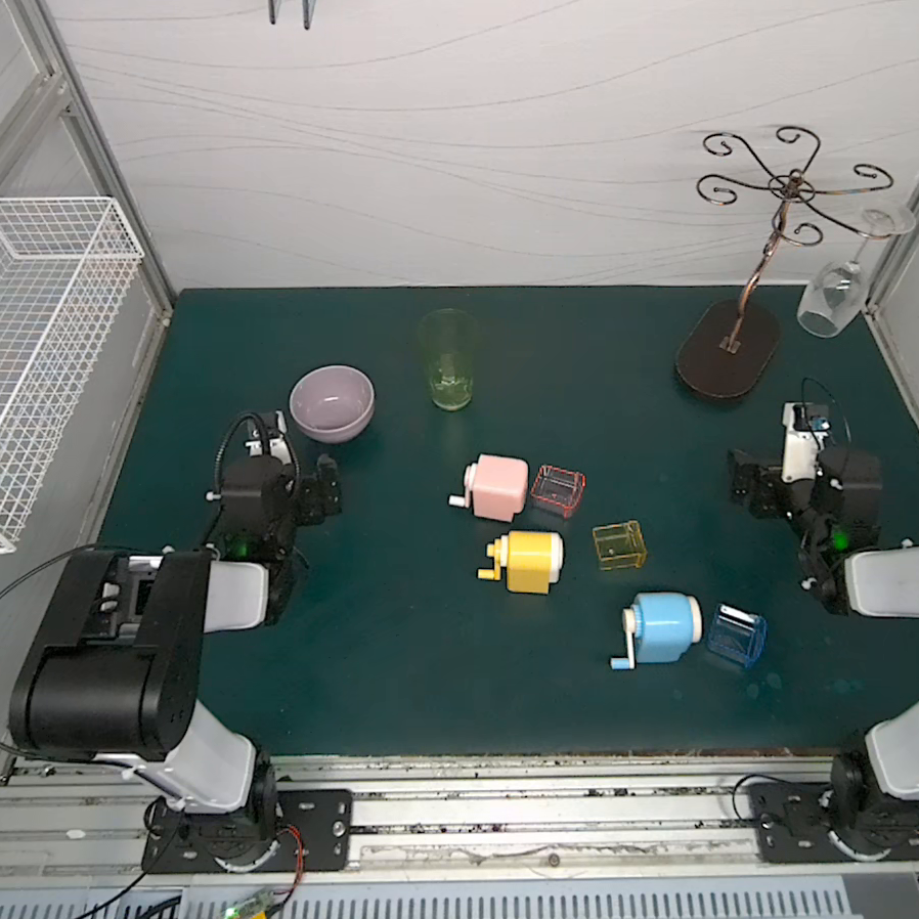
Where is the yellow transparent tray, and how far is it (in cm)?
(625, 541), 96.6 cm
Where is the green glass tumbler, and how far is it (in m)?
(450, 359), 1.015 m
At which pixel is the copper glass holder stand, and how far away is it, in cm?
(733, 345), 114.4 cm
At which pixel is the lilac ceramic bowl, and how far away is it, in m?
(334, 402), 1.047 m
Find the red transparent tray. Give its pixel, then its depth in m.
(561, 495), 0.995 m
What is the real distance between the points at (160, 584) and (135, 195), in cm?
79.5
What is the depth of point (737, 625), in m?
0.904
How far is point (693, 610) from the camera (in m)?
0.819
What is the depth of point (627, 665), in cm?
81.7
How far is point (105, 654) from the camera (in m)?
0.471
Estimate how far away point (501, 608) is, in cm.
90.5
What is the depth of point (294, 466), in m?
0.807
